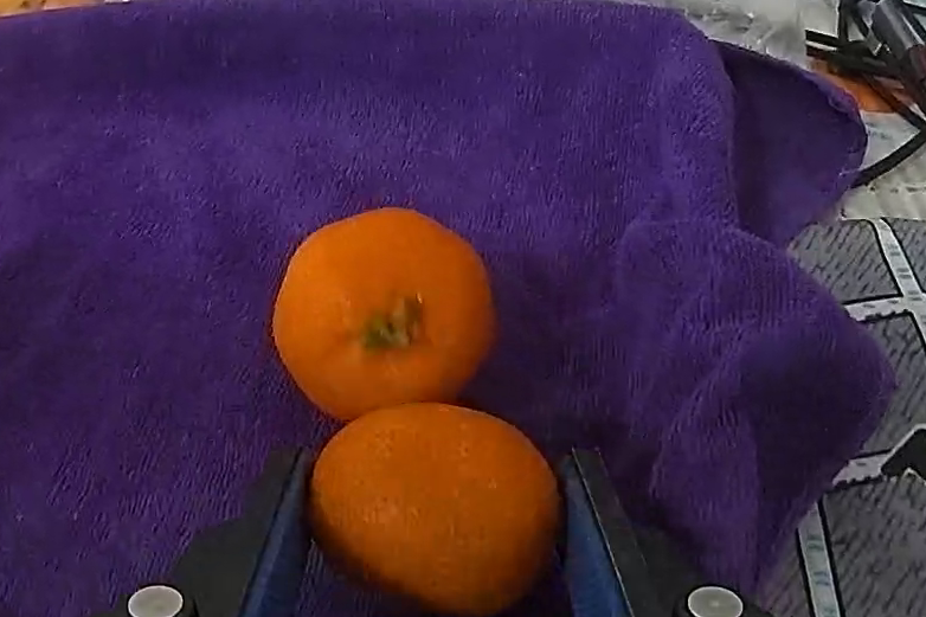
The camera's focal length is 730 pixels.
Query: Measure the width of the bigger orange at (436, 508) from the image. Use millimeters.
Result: It's about 38 millimeters across.
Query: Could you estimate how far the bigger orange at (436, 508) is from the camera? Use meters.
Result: Roughly 0.10 meters from the viewpoint.
